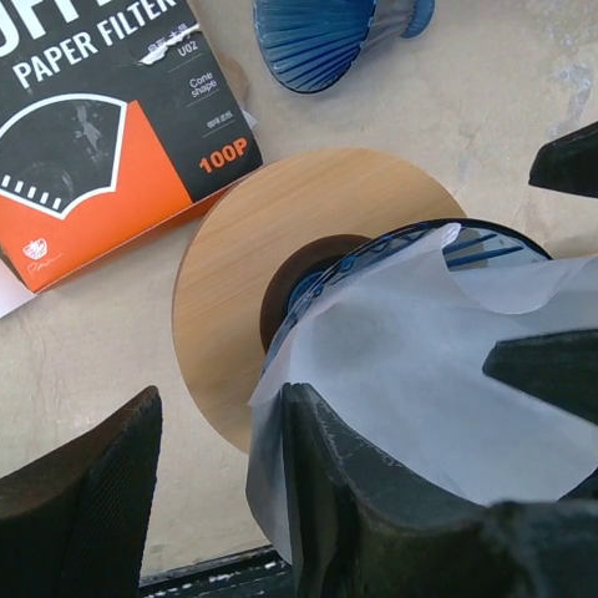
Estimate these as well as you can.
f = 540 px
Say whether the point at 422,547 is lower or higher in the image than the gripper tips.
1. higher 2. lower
2

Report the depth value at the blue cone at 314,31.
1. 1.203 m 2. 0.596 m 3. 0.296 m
3

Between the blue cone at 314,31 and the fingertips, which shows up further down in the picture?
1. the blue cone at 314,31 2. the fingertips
2

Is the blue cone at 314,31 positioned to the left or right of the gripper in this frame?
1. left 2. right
2

